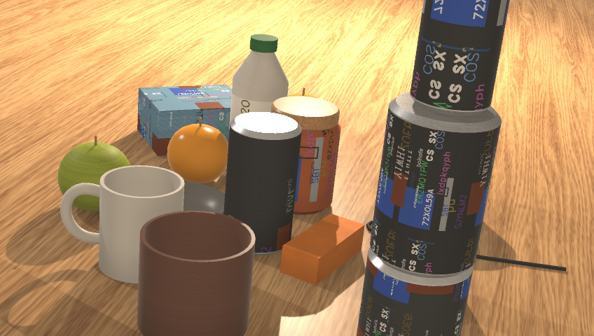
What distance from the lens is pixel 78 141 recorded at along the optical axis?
108.4 centimetres

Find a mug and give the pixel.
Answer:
(195, 283)

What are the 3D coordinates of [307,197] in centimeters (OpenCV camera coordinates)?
(1.1, 3.0, 93.7)

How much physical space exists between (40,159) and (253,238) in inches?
15.81

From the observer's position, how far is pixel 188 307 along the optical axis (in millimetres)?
683

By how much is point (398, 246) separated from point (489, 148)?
0.087 m

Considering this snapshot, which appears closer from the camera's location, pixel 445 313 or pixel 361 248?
pixel 445 313

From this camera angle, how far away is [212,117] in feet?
3.517

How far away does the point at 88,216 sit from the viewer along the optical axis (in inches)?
35.37

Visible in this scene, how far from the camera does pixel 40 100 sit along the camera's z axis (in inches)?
47.50

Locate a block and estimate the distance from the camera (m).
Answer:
(321,248), 0.821 m

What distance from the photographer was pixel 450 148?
572 mm

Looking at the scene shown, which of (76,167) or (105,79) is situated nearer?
(76,167)

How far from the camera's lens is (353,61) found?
5.065 ft

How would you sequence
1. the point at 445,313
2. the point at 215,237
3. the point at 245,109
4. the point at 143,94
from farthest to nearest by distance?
the point at 143,94
the point at 245,109
the point at 215,237
the point at 445,313

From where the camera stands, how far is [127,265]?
781 mm

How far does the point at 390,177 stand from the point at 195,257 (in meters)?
0.230

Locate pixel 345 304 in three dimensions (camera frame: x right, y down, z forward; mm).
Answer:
(42, 117, 787)

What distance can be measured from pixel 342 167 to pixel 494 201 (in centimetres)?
18.0
